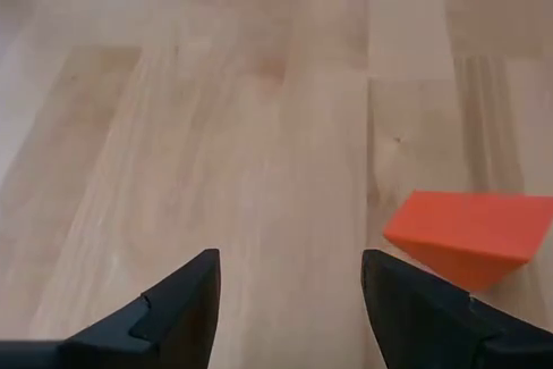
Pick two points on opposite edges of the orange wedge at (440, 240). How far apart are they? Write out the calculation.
Physical size ≈ 5.5 cm
Edge pixels: (386, 239), (540, 243)
Size in pixels = √((540 − 386)² + (243 − 239)²) = 154 px
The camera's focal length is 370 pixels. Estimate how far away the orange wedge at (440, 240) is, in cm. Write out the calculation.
Distance from the camera = focal length × physical size / size in pixels = 370 × 5.5 / 154 = 13.2 cm
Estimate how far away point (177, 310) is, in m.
0.07
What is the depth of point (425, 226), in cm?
14.8
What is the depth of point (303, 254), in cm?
16.2
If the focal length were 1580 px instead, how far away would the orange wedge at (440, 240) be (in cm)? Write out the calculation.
Distance from the camera = focal length × physical size / size in pixels = 1580 × 5.5 / 154 = 56.4 cm
